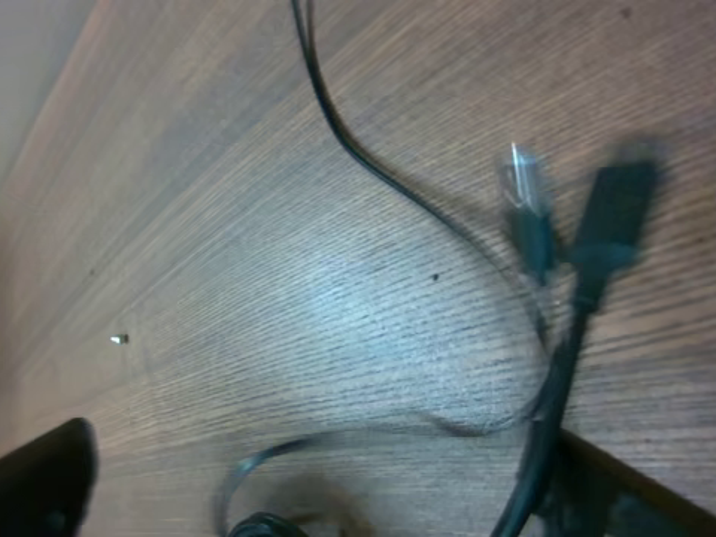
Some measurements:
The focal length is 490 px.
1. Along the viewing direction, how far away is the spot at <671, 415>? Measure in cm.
It's 13.6 cm away.
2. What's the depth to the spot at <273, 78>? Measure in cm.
Maybe 24.7 cm.
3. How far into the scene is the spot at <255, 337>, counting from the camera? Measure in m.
Its depth is about 0.251 m.
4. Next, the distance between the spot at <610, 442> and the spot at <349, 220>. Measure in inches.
About 4.9 in apart.
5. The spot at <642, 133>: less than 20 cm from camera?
Yes.
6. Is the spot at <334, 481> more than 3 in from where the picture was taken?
Yes.
